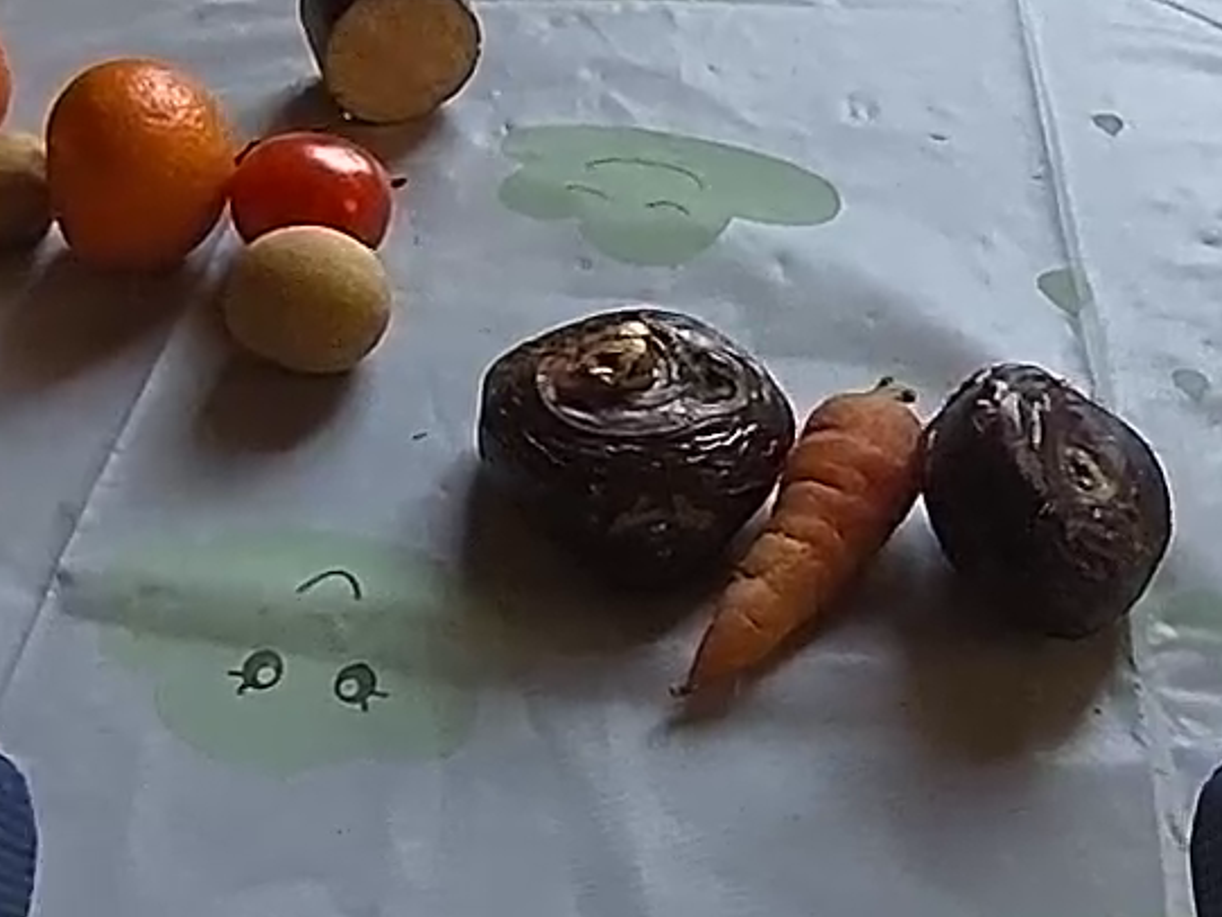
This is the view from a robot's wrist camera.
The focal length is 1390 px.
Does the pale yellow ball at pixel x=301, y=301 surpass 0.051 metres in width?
no
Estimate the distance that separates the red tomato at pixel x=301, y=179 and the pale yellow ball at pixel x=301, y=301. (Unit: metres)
roughly 0.031 metres
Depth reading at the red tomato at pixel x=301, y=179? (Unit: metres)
roughly 0.251 metres
